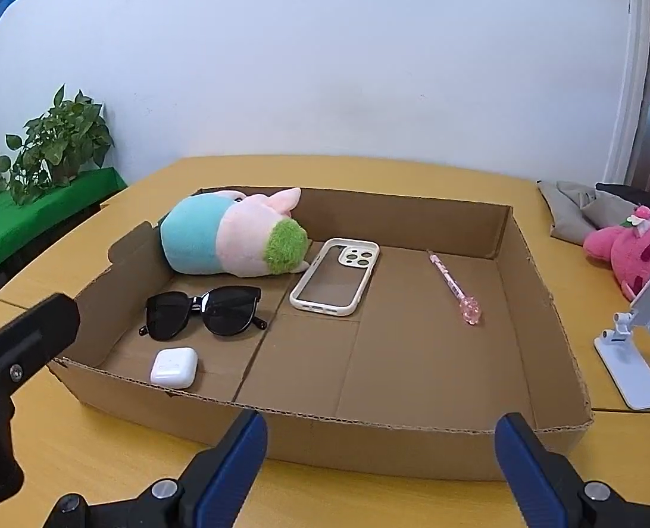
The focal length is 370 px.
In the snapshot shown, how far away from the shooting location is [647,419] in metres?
0.231

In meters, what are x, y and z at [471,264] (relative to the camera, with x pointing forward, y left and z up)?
(0.477, -0.201, 0.002)

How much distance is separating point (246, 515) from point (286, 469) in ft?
0.158

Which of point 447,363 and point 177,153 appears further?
point 177,153

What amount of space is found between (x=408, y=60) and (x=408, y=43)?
1.97 inches

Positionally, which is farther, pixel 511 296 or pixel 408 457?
pixel 511 296

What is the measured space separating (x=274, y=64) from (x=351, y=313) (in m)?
0.854

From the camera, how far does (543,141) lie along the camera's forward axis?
839 mm

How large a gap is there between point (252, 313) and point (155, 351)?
11.6 centimetres

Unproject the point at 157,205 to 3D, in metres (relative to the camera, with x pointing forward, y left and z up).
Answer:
(0.761, 0.379, 0.139)

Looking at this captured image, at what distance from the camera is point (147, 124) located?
113.1 cm

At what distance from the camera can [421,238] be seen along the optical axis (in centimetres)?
50.6

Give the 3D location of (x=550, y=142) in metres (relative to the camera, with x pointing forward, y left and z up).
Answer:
(0.833, -0.600, 0.359)

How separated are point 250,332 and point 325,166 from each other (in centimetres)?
64.4

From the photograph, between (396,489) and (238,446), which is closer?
(238,446)

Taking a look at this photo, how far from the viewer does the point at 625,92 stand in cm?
67.6

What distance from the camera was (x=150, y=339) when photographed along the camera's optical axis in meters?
0.371

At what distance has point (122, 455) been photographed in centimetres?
24.8

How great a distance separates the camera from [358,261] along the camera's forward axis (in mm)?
483

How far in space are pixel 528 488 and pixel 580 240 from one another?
2.108 feet

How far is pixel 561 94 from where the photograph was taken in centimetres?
75.8

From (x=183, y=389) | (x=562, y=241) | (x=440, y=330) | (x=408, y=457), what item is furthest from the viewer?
(x=562, y=241)

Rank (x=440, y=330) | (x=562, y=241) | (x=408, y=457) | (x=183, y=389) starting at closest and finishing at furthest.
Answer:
(x=408, y=457) < (x=183, y=389) < (x=440, y=330) < (x=562, y=241)
